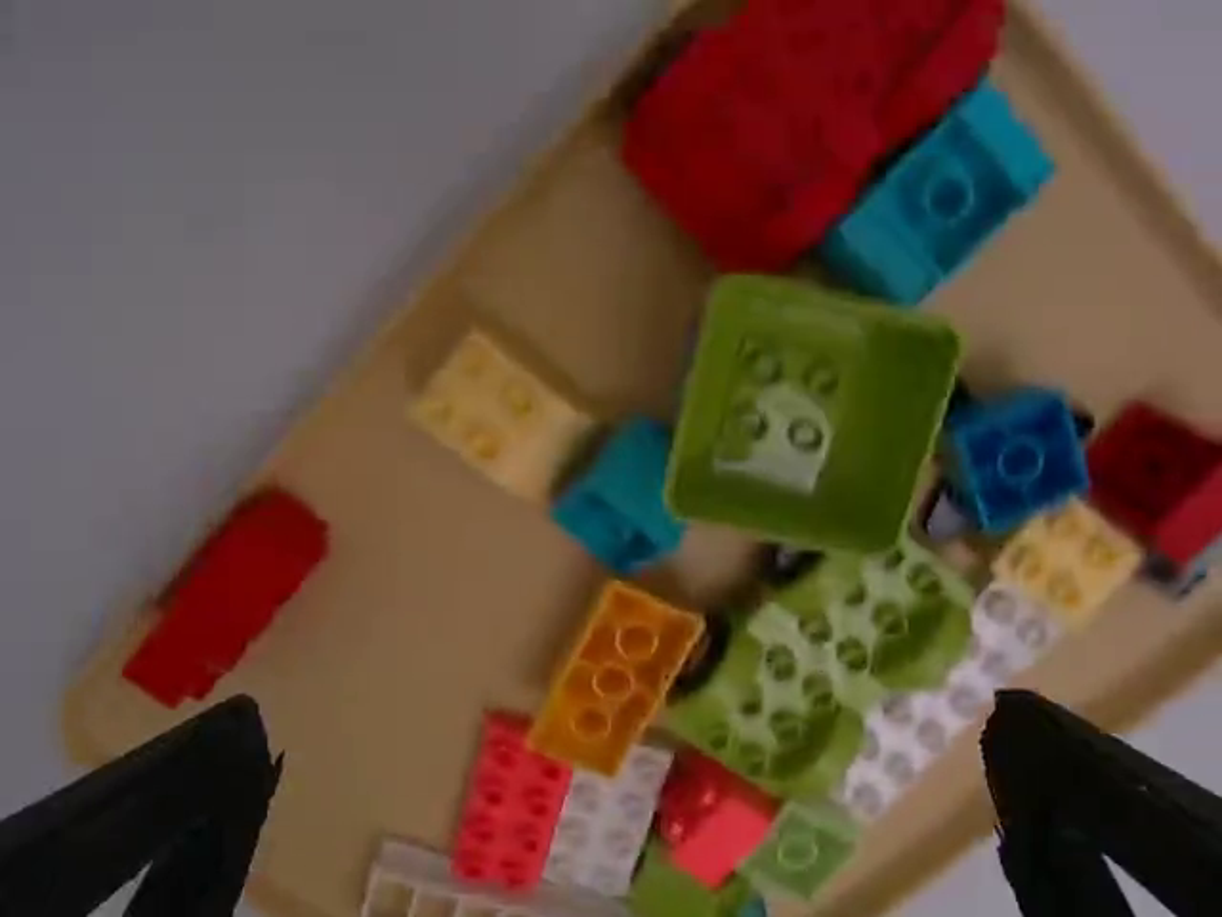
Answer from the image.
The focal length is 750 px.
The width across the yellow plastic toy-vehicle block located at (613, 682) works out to 3.2 centimeters.
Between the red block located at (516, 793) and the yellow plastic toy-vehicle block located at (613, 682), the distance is 6.1 centimeters.
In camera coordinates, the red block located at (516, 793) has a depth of 25.8 centimeters.
